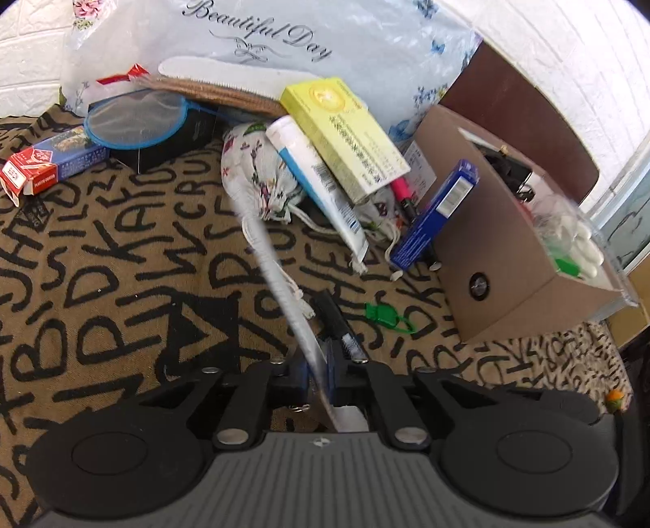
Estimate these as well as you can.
| the spot at column 367, row 165 behind the spot at column 136, row 326 (depth) | 0.082 meters |
| viewer distance to the spot at column 176, row 385 | 0.080 meters |
| distance to the spot at column 502, row 369 minus distance to the spot at column 531, row 249 | 0.059 meters |
| the spot at column 94, row 117 camera range | 0.176 meters |
| estimated 3D distance, the spot at column 531, row 249 to the spot at column 136, row 326 | 0.281 meters |
| point-to-point distance the spot at column 502, row 369–the spot at column 367, row 165 | 0.236 meters |
| the spot at column 563, row 361 distance to camera | 0.311 meters |
| Euclidean distance the spot at column 176, row 385 to the spot at column 563, row 361 | 0.459 meters |
